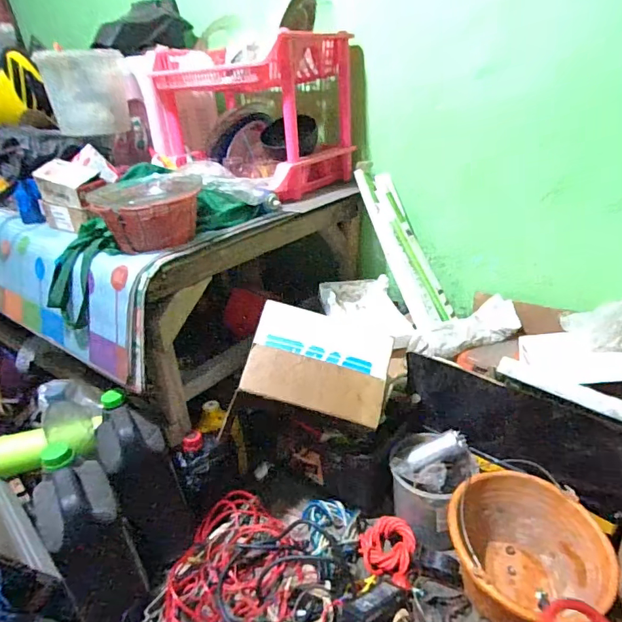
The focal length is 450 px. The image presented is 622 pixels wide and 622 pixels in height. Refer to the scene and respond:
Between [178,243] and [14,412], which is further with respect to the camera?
[14,412]

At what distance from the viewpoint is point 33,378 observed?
119.8 centimetres

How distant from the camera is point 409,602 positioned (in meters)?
0.787

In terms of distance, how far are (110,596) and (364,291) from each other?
881 millimetres

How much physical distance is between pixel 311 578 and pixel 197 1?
209.7 centimetres

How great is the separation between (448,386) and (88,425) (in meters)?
0.724

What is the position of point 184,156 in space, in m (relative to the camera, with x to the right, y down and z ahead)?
(-0.348, -0.425, 1.223)

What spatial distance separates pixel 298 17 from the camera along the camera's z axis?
103.7 cm

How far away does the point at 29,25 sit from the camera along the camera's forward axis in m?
1.720

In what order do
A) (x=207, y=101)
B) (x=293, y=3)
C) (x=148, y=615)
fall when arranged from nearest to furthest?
1. (x=148, y=615)
2. (x=293, y=3)
3. (x=207, y=101)

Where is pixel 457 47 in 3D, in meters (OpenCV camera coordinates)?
(0.338, -0.605, 1.024)

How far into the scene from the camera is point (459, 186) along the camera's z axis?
1.146 meters

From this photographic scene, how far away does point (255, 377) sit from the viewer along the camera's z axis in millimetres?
824

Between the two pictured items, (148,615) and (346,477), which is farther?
(346,477)

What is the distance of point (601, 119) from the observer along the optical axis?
91.5cm

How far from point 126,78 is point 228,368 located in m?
0.791

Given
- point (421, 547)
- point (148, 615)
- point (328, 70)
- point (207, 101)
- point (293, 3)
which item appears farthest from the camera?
point (207, 101)

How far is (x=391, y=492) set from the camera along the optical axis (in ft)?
3.148

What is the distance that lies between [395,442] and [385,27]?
961 mm

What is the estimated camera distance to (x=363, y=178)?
1129 mm

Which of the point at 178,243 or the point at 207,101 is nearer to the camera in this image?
the point at 178,243

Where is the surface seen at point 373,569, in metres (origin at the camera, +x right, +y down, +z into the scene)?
(0.119, 0.494, 0.851)

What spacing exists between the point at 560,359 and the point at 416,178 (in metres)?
0.579
